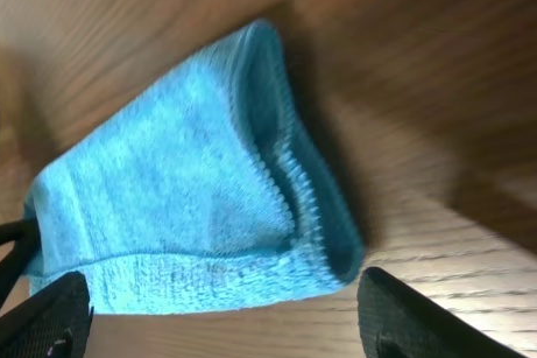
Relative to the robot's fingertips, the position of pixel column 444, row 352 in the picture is lower.
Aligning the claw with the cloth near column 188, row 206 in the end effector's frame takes 1.3 cm to the left and 2.0 cm down.
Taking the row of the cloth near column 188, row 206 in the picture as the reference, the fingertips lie below it.
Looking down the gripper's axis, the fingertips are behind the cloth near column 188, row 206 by 7.7 cm.
